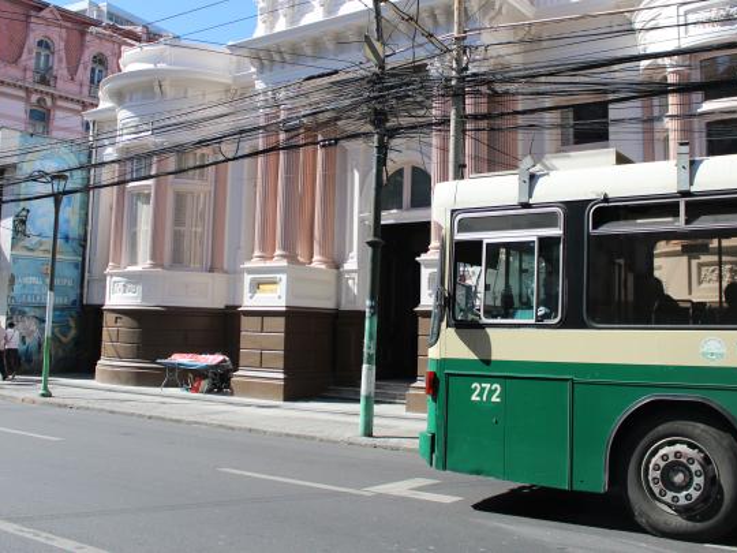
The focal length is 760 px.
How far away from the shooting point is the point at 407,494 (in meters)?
7.82

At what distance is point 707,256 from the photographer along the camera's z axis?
6.20 m

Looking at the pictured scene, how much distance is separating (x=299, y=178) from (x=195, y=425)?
24.7 feet

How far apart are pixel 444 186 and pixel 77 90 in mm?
37994

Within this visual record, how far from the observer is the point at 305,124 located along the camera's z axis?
1665 centimetres

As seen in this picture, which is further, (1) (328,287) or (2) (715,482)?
(1) (328,287)

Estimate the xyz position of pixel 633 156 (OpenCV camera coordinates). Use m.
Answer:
(5.64, -2.55, 16.04)

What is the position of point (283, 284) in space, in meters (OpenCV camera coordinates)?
(-2.08, 0.20, 18.67)

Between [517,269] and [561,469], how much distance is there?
6.03ft

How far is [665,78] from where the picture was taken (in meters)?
14.8

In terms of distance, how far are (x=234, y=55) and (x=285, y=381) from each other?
908cm

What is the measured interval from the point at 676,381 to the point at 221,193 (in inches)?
704

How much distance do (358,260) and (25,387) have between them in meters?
9.54

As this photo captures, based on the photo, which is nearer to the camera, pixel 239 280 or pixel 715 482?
pixel 715 482

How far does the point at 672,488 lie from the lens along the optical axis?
6.15 meters

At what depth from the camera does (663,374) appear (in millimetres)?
6229

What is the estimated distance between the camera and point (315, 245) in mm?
19789

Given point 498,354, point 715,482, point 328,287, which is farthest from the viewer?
point 328,287

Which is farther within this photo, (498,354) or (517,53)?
(517,53)

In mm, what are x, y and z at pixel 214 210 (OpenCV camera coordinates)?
(-4460, -1906, 22343)

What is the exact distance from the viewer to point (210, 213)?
22.4 metres

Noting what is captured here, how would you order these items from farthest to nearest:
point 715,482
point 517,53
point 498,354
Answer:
point 517,53 > point 498,354 > point 715,482

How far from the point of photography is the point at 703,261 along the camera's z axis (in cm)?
622
